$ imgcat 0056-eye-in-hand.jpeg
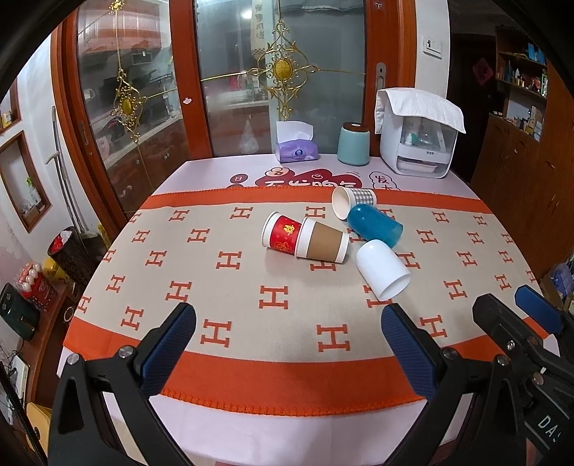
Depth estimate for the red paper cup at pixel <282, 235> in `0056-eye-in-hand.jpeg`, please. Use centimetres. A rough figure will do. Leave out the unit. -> 38
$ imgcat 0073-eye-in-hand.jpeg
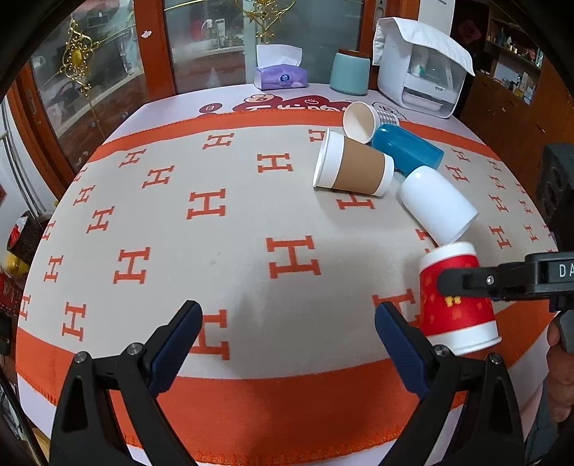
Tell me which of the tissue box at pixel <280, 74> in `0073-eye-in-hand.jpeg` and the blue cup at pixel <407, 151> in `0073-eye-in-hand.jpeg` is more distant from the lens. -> tissue box
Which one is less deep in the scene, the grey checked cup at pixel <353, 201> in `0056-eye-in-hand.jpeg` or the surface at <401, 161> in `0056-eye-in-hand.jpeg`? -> grey checked cup at pixel <353, 201> in `0056-eye-in-hand.jpeg`
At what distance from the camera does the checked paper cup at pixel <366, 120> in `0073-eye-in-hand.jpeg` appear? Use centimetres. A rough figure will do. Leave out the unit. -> 29
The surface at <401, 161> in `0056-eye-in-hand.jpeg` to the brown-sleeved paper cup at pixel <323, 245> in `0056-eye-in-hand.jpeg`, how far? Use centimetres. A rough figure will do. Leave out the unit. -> 49
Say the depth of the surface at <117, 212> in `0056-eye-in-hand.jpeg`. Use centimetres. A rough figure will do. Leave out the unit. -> 103
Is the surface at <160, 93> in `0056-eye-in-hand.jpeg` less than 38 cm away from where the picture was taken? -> nope
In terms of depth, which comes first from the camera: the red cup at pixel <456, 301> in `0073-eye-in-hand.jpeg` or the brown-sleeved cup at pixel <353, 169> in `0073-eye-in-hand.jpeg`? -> red cup
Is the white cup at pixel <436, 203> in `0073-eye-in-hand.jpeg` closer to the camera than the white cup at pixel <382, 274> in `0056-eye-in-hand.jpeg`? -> yep
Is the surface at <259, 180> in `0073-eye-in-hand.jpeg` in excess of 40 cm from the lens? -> nope
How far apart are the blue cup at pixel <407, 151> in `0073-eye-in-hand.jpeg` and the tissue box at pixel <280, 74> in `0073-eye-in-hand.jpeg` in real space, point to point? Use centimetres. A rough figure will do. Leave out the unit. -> 42
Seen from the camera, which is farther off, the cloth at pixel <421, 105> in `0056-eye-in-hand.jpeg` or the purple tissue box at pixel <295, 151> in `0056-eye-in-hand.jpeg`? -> purple tissue box
